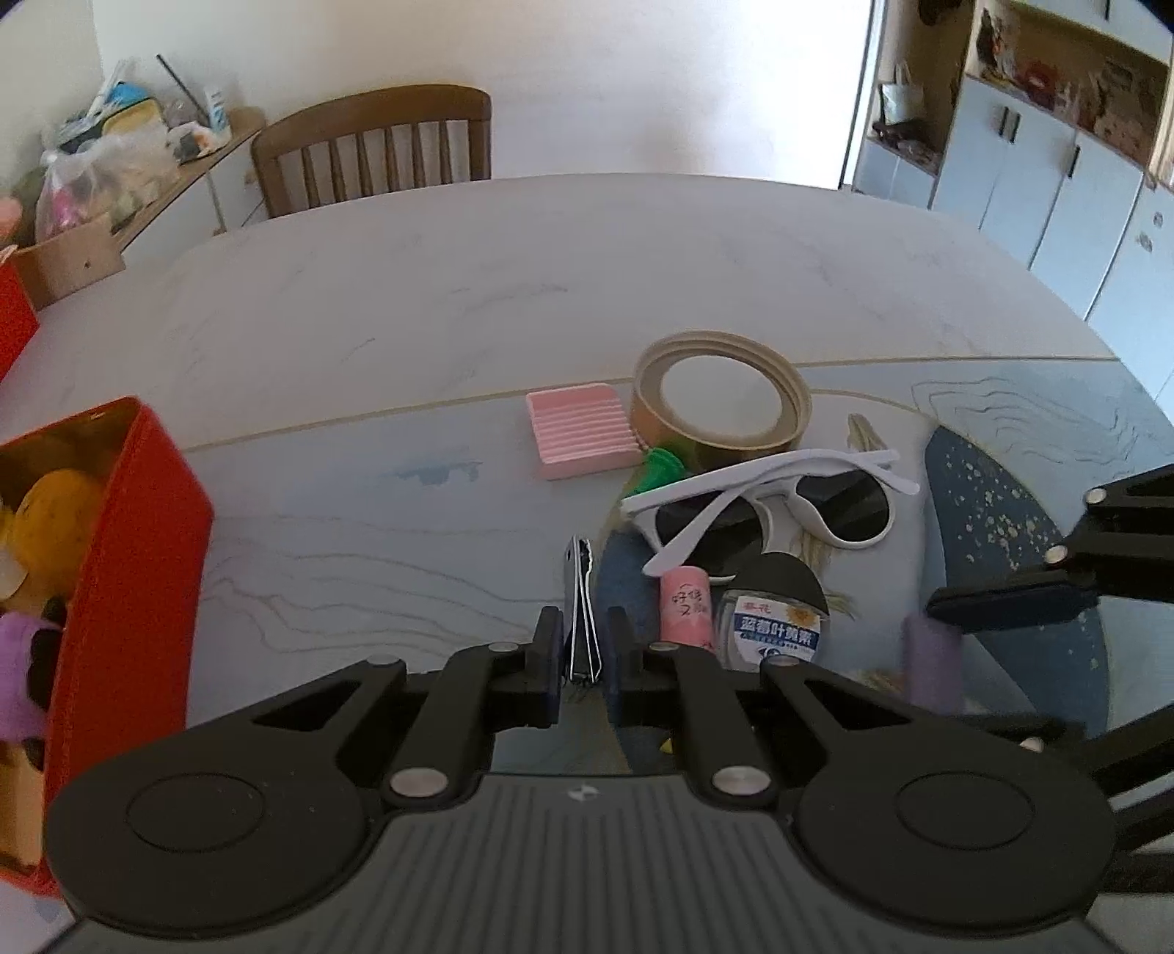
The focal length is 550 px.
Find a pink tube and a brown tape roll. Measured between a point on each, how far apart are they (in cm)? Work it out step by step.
Pink tube: pixel (686, 609), depth: about 16.4 cm
Brown tape roll: pixel (723, 400), depth: about 22.1 cm
Offset across the image: about 7.8 cm
Depth offset = 22.1 - 16.4 = 5.7 cm
Distance = sqrt(offset across the image^2 + depth offset^2) = sqrt(7.8^2 + 5.7^2) = 9.7 cm
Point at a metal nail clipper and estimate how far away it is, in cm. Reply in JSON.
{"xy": [582, 609], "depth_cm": 17.1}
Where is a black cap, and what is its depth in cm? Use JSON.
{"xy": [779, 576], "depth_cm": 17.3}
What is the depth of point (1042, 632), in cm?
16.7
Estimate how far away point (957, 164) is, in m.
1.65
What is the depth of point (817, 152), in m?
1.03
